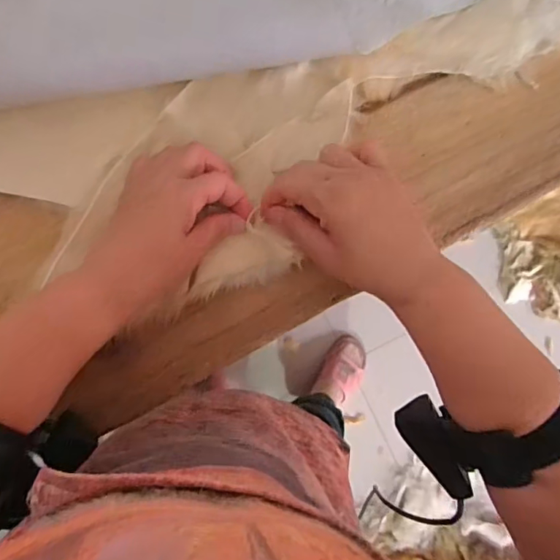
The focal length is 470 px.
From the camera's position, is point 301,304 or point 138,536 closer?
point 138,536

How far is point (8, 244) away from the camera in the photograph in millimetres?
368

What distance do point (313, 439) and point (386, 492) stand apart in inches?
22.06

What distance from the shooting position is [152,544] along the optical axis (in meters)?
0.217

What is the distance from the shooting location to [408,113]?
0.407 metres

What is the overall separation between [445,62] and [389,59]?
2.05 inches

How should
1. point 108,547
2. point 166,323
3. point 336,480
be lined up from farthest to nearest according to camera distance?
1. point 336,480
2. point 166,323
3. point 108,547

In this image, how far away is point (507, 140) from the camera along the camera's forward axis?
16.36 inches

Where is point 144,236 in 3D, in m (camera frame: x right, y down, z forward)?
(-0.091, -0.031, 0.315)

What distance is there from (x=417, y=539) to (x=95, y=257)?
119.7 centimetres

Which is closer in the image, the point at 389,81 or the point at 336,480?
the point at 389,81

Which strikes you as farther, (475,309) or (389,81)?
(389,81)

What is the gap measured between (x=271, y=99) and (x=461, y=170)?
0.181 meters

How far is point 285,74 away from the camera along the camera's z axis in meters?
0.384

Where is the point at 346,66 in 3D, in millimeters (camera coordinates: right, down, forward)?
(59, -189, 391)

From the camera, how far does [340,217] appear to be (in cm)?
32.7

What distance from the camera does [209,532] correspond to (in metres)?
0.225

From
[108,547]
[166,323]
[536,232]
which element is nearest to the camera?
[108,547]

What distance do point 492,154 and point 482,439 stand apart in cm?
24.5

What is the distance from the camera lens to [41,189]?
367 millimetres

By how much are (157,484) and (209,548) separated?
0.067m

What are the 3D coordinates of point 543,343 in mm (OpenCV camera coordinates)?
(710, 161, 1295)

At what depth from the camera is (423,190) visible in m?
0.406
